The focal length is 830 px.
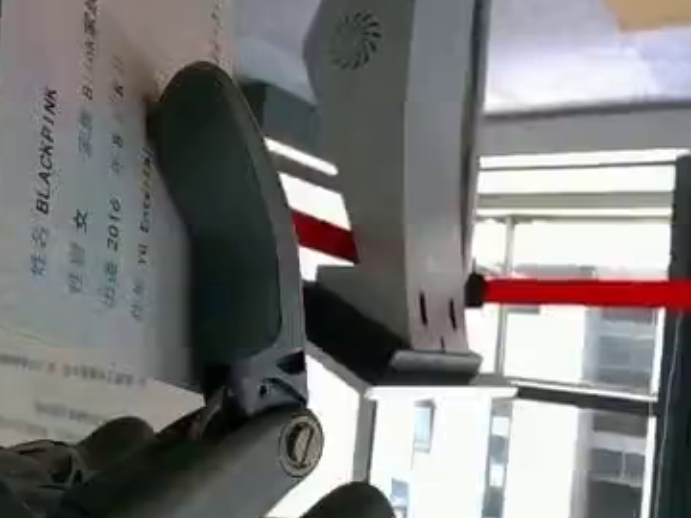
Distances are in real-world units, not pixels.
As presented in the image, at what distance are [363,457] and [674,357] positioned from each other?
143.7cm

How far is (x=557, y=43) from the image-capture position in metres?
2.593

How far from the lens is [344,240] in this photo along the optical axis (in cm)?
126.8

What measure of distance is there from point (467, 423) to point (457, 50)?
105.15 inches

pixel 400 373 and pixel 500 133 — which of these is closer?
pixel 400 373

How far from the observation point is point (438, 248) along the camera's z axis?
4.313ft

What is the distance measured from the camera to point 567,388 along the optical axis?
11.607 feet

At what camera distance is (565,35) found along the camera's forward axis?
252.2 cm

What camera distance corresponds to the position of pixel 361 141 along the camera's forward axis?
4.157 feet

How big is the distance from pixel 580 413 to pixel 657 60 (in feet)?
4.978

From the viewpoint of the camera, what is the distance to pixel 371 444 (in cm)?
399.7

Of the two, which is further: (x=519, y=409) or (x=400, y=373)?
(x=519, y=409)

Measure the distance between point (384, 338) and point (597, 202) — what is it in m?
2.787

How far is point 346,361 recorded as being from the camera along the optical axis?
109.0cm

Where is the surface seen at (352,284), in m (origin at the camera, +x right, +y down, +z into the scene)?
(0.006, 0.040, 1.255)

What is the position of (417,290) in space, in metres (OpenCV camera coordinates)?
(0.100, 0.047, 1.234)

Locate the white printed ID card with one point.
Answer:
(95,73)
